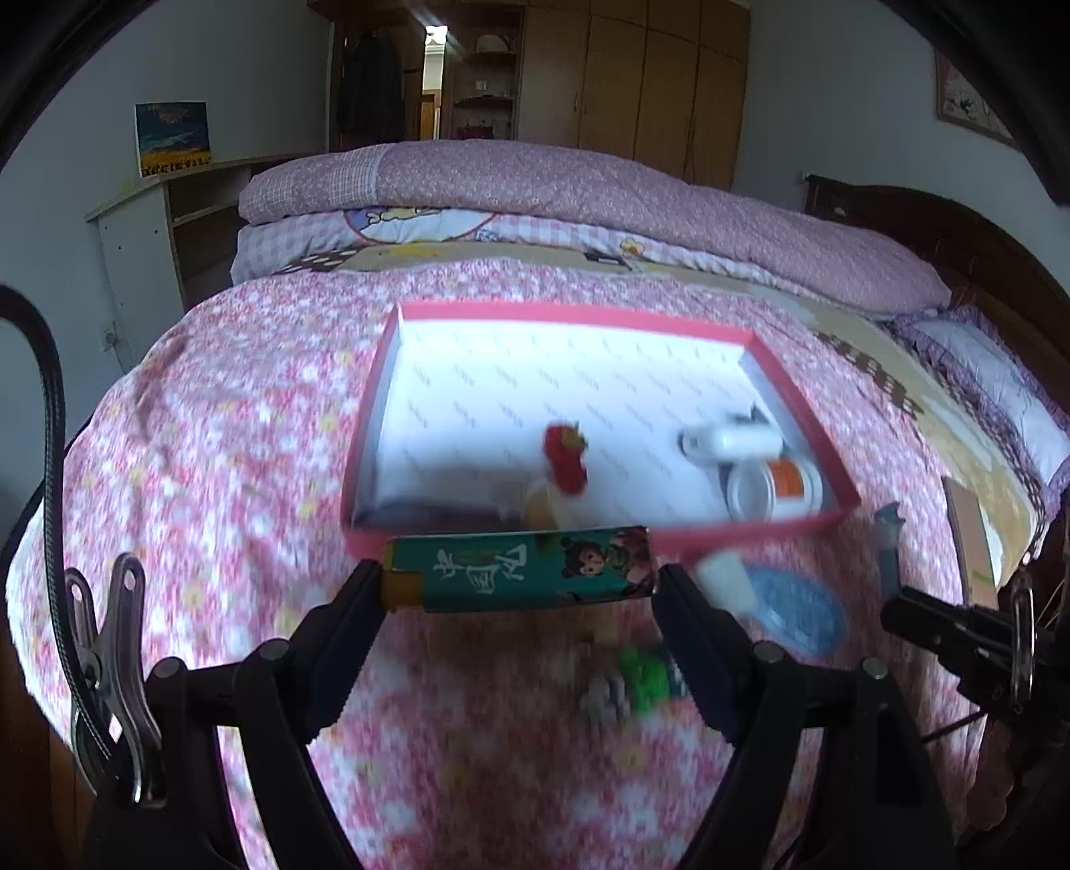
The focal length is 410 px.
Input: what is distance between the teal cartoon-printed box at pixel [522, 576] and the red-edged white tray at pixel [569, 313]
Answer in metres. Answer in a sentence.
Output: Going straight from the teal cartoon-printed box at pixel [522, 576] to the red-edged white tray at pixel [569, 313] covers 0.217 m.
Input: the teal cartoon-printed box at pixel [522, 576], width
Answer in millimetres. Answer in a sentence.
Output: To fit around the teal cartoon-printed box at pixel [522, 576], the fingers should spread 22 mm.
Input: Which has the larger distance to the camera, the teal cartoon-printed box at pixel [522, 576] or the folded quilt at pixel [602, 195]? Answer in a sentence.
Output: Comparing the teal cartoon-printed box at pixel [522, 576] with the folded quilt at pixel [602, 195], the object at greater depth is the folded quilt.
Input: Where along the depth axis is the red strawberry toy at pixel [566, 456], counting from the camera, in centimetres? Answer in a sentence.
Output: In camera coordinates, the red strawberry toy at pixel [566, 456] has a depth of 21.0 cm.
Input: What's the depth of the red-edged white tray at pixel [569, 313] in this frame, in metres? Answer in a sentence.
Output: The range from the camera to the red-edged white tray at pixel [569, 313] is 0.274 m.
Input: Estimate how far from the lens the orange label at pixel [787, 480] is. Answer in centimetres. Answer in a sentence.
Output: From the viewpoint of this photo, the orange label at pixel [787, 480] is 17.4 cm away.
